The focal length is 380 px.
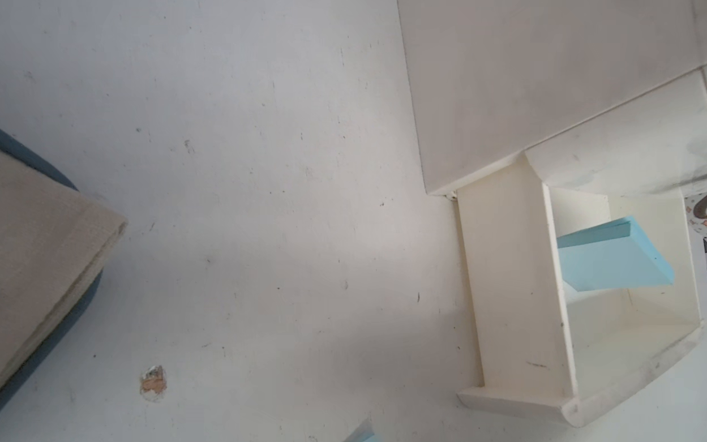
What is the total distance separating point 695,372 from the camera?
18.62 inches

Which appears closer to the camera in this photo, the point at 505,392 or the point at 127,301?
the point at 127,301

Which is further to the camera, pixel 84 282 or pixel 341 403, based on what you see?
pixel 341 403

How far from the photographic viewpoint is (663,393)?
0.41 metres

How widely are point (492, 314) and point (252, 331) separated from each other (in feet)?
0.48

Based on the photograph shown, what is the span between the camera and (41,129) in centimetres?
16.4

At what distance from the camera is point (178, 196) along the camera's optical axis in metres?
0.18

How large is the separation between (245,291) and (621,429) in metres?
0.40

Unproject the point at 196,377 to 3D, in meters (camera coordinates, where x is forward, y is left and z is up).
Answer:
(0.167, 0.068, -0.065)

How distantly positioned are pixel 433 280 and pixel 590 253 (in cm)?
12.0

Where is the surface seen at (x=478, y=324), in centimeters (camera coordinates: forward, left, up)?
(24.6, -8.6, -6.7)

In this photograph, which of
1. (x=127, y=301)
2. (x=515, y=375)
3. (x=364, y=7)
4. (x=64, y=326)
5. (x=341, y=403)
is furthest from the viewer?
(x=364, y=7)

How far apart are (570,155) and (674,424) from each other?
46.6cm

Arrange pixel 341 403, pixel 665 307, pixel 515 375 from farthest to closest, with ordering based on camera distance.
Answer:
1. pixel 665 307
2. pixel 515 375
3. pixel 341 403

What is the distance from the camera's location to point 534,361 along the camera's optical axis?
206 mm

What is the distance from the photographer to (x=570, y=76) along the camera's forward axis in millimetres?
174

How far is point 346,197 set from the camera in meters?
0.23

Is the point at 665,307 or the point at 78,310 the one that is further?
the point at 665,307

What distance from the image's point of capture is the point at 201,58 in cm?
20.2

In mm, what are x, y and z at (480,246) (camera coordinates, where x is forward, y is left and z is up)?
(243, -86, -17)

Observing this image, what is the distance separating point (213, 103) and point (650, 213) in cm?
38.9

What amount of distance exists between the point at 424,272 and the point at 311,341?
0.09m

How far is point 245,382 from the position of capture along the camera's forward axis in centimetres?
17.6
